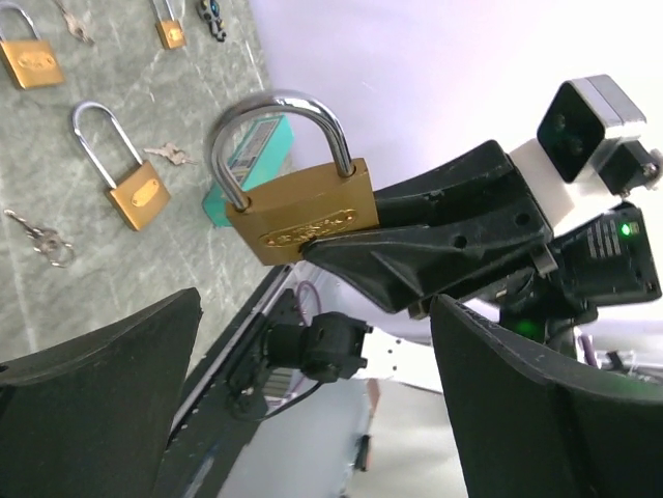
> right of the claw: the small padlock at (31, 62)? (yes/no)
no
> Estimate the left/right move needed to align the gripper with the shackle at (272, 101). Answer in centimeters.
left 1.5
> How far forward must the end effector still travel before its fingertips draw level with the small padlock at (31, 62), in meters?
0.211
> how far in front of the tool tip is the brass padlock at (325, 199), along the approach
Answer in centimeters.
5.6
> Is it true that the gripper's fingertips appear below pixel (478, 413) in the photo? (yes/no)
no
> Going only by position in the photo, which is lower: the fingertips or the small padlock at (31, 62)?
the fingertips
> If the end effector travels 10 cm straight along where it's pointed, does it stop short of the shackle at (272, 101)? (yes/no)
no
